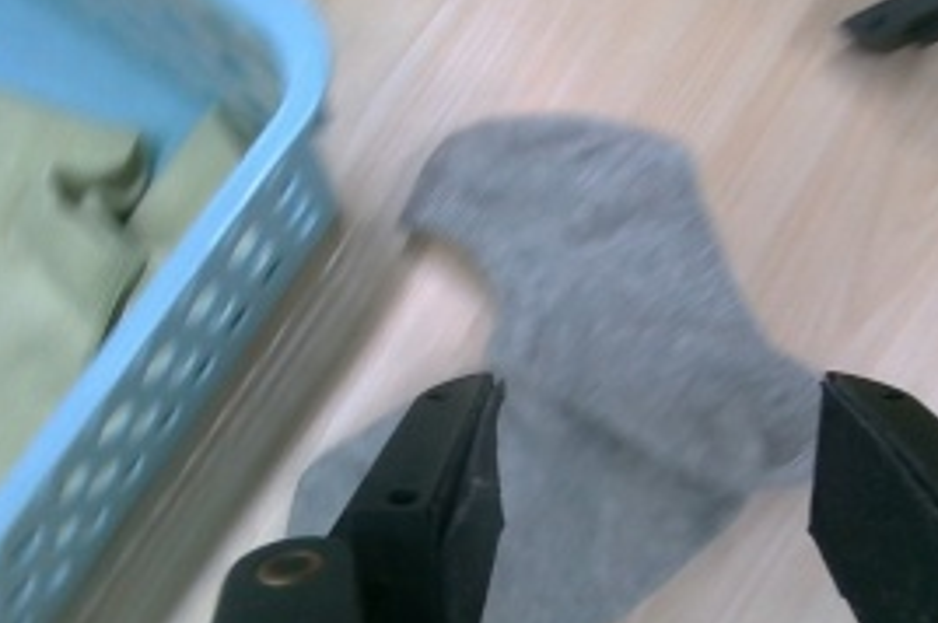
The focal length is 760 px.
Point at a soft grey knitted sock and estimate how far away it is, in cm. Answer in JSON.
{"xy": [659, 411], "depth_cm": 23.1}
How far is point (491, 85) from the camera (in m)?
0.228
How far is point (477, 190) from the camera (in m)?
0.226
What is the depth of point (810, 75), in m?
0.245
